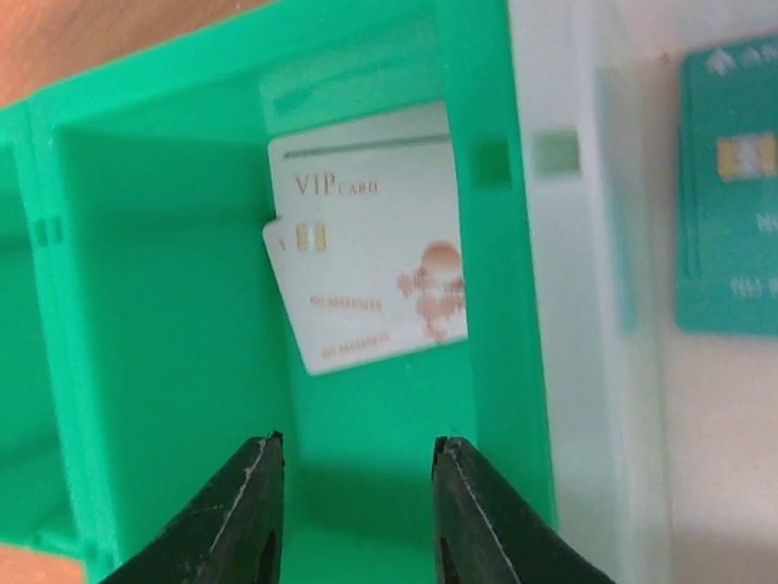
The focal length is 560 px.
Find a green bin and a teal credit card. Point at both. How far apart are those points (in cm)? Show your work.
Green bin: at (97, 338), depth ≈ 14.3 cm
Teal credit card: at (747, 135), depth ≈ 12.4 cm
Offset across the image ≈ 16.0 cm
Depth offset = 14.3 − 12.4 = 1.9 cm
Distance = √(offset across the image² + depth offset²) = √(16.0² + 1.9²) = 16.1 cm
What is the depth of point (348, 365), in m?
0.192
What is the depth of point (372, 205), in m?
0.174
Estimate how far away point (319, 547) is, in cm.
19.7
